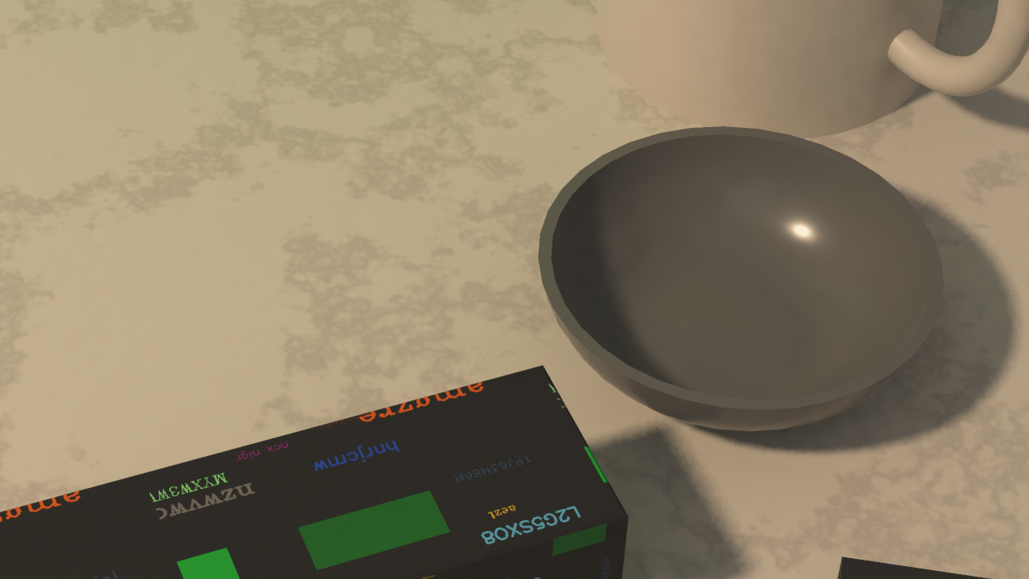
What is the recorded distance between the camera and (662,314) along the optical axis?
1.974 ft

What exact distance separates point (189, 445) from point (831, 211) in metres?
0.164

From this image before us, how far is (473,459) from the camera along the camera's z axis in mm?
520

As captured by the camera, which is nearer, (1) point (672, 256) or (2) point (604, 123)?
(1) point (672, 256)

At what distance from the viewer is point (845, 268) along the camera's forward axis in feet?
1.993

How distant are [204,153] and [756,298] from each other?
0.477ft

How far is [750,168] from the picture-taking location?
61.6 centimetres

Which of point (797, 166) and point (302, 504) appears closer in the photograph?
point (302, 504)

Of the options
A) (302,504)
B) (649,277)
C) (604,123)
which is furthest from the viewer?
(604,123)

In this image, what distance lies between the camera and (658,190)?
24.18 inches

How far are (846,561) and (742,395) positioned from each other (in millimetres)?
63

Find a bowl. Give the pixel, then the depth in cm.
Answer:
(739, 277), 61.1 cm

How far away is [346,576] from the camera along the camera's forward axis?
19.56 inches

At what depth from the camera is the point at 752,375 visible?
589 millimetres

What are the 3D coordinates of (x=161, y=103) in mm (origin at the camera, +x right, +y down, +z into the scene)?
(-91, -48, 655)

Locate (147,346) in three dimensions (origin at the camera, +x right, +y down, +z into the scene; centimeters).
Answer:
(-8.6, 1.3, 59.3)

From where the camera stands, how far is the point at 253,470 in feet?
1.691

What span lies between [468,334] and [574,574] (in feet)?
0.320
